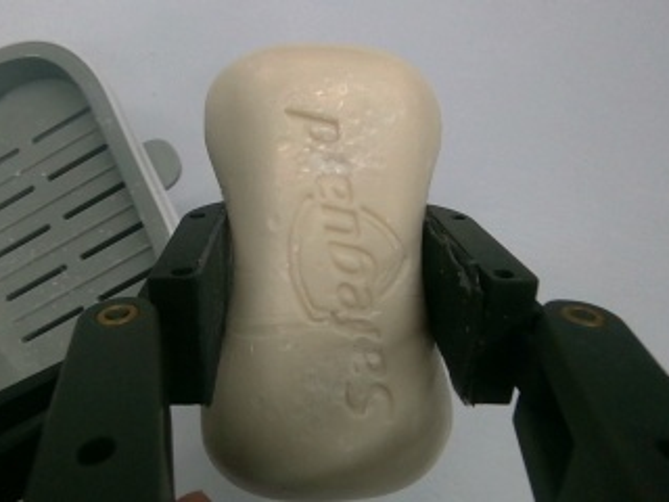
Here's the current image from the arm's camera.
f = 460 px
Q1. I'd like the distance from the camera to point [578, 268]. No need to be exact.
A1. 229mm.

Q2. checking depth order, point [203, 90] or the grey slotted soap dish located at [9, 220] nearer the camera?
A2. The grey slotted soap dish located at [9, 220].

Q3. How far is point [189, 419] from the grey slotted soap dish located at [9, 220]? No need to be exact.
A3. 100mm.

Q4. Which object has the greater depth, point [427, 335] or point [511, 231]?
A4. Point [511, 231].

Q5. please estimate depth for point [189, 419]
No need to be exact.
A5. 175mm.

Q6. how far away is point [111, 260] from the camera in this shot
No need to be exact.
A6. 150mm.

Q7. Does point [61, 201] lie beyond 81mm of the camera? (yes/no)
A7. Yes.

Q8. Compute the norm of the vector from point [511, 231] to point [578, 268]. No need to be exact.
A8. 37mm.

